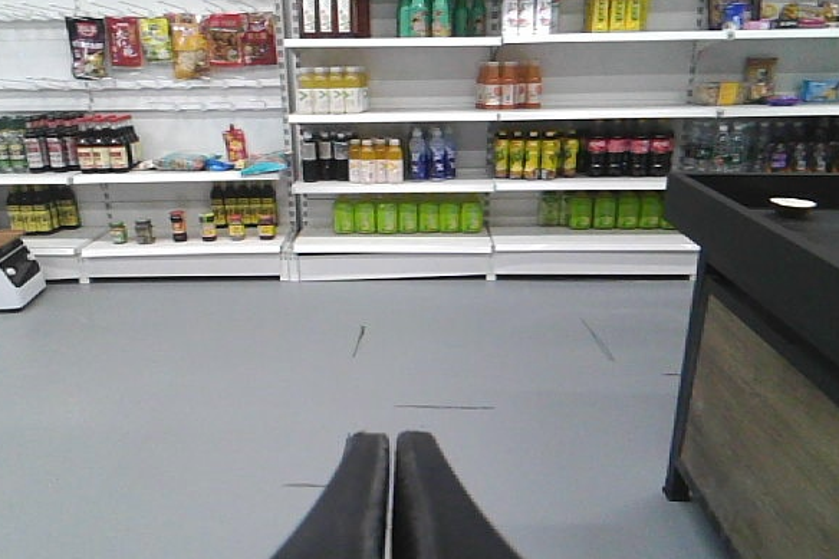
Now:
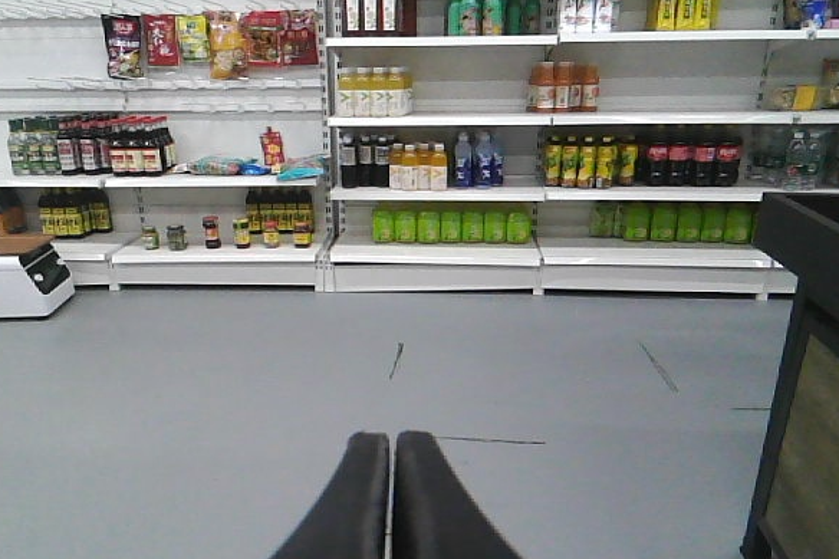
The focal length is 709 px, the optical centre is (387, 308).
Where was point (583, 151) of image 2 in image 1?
[529, 145]
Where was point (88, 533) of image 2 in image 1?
[77, 497]
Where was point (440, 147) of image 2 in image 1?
[395, 142]
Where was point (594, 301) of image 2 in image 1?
[541, 284]
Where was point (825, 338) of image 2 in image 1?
[721, 296]
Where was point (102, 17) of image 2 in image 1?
[66, 20]
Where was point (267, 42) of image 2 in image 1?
[228, 43]
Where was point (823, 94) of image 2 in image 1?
[745, 90]
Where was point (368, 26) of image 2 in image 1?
[324, 28]
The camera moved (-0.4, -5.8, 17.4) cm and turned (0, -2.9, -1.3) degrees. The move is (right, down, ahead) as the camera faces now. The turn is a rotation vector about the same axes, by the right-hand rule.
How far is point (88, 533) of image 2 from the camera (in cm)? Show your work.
In image 1: (77, 497)
Lens distortion: small
With the camera's turn undone = (77, 497) rotated by (0, 2.9, 1.3) degrees = (115, 487)
Shift in y = 487 - 533 = -46 px
Pixels from centre = 487 - 308 = 179 px
Depth = (focal length * move down - pixels from centre * move ahead) / shift = (709 * (-5.8) - 179 * 17.4) / (-46) = (-4112.2 - 3114.6) / (-46) = -7226.8 / (-46) = 157.1 cm
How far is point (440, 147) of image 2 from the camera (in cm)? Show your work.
In image 1: (395, 142)
Lens distortion: small
With the camera's turn undone = (395, 142) rotated by (0, 2.9, 1.3) degrees = (435, 142)
Shift in x = 435 - 440 = -5 px, too small to triangulate
Depth ~ 293.4 cm
